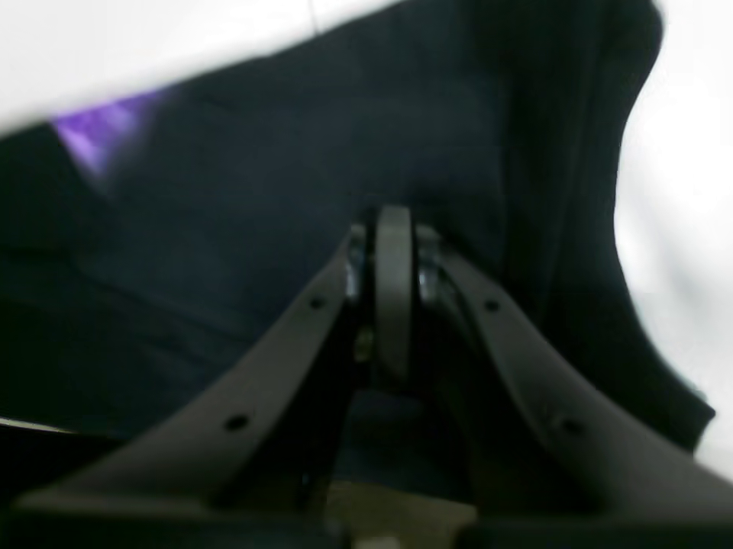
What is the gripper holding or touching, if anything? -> The gripper is over the dark cloth and may be touching it, but a firm grasp isn't clear.
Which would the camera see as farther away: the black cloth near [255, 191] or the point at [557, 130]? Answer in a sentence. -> Between the point at [557, 130] and the black cloth near [255, 191], the one that lies farther from the camera is the black cloth near [255, 191].
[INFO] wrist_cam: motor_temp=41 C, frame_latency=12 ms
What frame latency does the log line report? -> 12 ms
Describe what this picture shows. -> A dark gripper is positioned over a black piece of fabric with a small purple patch, spread on a white surface.
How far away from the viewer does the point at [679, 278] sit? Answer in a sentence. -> From where the picture was taken, the point at [679, 278] is about 141 mm away.
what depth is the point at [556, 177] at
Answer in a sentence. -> The camera sees the point at [556, 177] at a depth of 139 mm.
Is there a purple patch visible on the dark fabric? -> Yes, there is.
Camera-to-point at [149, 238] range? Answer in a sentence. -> The camera sees the point at [149, 238] at a depth of 207 mm.
